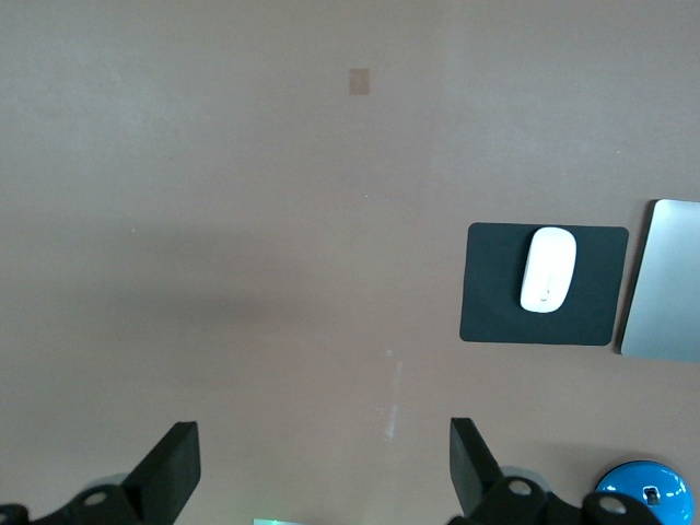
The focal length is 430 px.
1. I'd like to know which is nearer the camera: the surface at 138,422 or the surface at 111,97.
The surface at 111,97.
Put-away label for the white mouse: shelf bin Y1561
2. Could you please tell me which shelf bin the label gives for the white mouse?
The label says the white mouse goes in shelf bin Y1561.
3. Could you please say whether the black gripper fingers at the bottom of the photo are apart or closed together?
Apart, with a wide gap.
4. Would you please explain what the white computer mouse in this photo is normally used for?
It is normally used to move a pointer and click on things on a computer screen.
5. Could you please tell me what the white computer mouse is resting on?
The white computer mouse is resting on a dark rectangular mouse pad.
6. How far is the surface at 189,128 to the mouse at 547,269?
About 482 mm.
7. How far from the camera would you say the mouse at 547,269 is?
About 537 mm.
